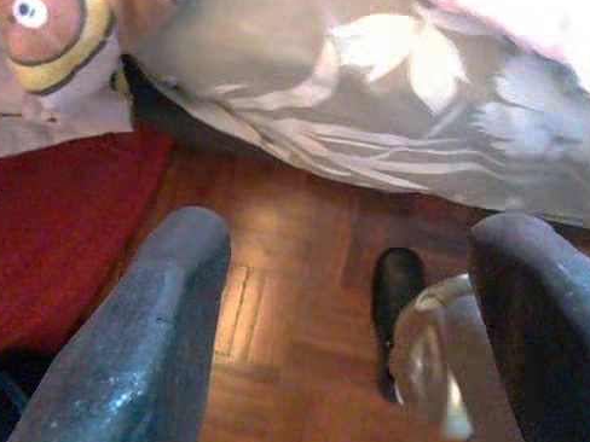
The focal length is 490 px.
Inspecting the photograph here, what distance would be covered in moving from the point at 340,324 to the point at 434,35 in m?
0.466

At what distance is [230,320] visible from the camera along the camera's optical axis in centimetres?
66.8

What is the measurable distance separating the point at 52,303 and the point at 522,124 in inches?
18.47

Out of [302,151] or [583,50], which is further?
[302,151]

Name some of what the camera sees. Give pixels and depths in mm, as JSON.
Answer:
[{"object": "wooden floor", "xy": [289, 342], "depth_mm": 660}]

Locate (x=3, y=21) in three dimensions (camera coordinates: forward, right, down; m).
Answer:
(0.209, -0.125, -0.086)

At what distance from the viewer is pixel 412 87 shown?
0.894ft

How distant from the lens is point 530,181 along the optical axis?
34.1 centimetres

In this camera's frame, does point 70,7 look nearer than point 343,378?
Yes

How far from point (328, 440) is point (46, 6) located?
604 mm

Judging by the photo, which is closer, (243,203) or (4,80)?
(4,80)

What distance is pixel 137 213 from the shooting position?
576mm

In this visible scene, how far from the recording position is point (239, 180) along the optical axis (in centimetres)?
66.9

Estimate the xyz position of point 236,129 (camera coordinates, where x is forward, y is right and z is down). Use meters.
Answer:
(0.367, -0.044, -0.068)

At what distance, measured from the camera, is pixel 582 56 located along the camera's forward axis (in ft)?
0.720

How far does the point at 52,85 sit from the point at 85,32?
0.031 m

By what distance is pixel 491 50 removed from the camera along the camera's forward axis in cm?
24.6

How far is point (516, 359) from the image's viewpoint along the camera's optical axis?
0.081m
